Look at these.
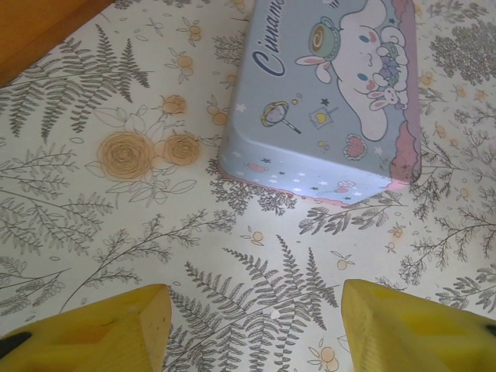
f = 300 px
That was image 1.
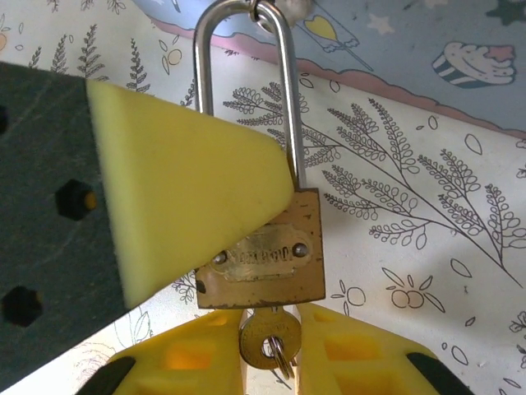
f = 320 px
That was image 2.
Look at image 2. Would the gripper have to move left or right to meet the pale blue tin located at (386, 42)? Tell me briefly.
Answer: Looks like right.
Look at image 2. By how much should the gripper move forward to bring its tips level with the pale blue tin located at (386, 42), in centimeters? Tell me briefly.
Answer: Roughly 2.8 cm.
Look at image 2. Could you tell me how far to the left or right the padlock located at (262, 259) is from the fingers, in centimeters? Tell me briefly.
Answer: Looks like 0.2 cm left.
